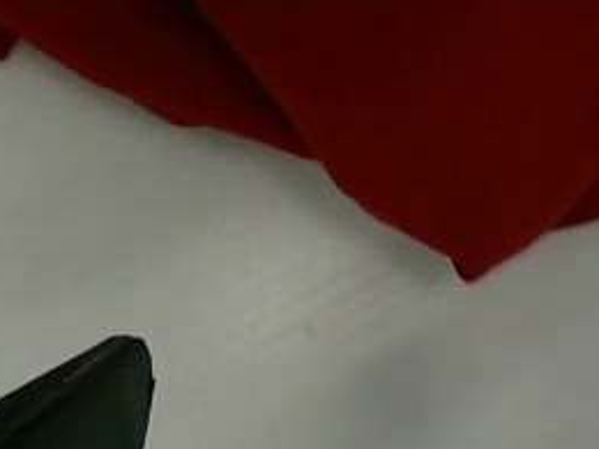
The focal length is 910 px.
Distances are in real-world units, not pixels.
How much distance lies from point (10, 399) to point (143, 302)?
11.0cm

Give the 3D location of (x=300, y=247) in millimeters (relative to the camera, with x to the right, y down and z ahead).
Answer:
(1, 6, 234)

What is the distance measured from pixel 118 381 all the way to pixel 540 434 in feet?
0.454

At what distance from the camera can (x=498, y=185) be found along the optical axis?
0.680 ft

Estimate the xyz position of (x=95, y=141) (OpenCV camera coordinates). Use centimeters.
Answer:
(-5.0, -2.1, 23.1)

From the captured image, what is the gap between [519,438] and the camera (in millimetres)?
236

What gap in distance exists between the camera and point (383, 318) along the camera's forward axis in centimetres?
23.5

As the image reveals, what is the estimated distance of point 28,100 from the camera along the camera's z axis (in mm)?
230

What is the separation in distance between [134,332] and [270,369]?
0.035 metres

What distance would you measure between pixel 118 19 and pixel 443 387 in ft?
0.403

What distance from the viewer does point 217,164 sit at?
0.234 metres

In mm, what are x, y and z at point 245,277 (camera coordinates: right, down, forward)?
(-13, 13, 232)

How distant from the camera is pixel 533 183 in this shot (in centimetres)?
20.8

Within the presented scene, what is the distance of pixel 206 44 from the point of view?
223 mm

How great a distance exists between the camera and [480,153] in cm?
20.6

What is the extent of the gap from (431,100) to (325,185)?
0.045m

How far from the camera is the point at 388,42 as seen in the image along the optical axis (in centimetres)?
20.0

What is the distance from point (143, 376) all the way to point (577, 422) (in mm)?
134
